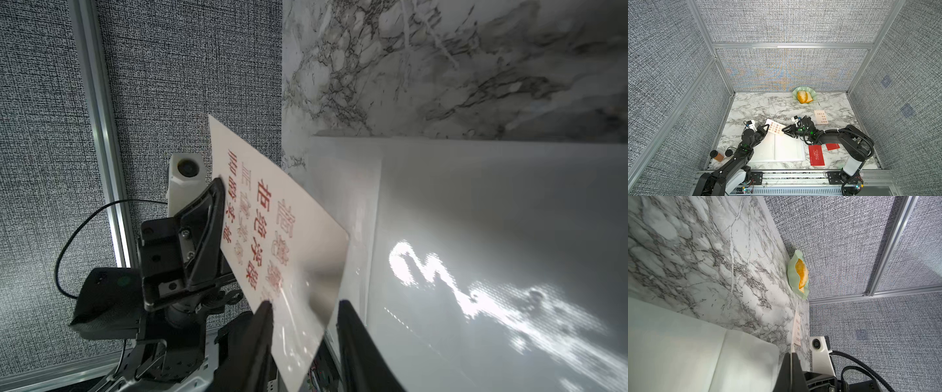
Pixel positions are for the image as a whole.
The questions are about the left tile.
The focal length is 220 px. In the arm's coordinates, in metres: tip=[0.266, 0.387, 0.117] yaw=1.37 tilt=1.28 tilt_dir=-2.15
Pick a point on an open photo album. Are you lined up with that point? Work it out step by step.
Open photo album: pixel (475, 237)
Spot straight below the gripper: (311, 314)
Error right in the image ≈ 0.008 m
Error up in the image ≈ 0.026 m
Image right, in the arm's axes = (cos(yaw), sin(yaw)) = (cos(1.37), sin(1.37)) = (0.199, 0.980)
Image up, in the arm's axes = (-sin(yaw), cos(yaw)) = (-0.980, 0.199)
Move = error right × image right + error up × image up = 0.008 × (0.199, 0.980) + 0.026 × (-0.980, 0.199) = (-0.024, 0.013) m
Target = tip + move = (0.266, 0.387) + (-0.024, 0.013) = (0.242, 0.400) m
Distance to move = √((-0.024)² + 0.013²) = 0.027 m
Lined up (within 0.02 m)? 0.027 ≥ 0.02, so no
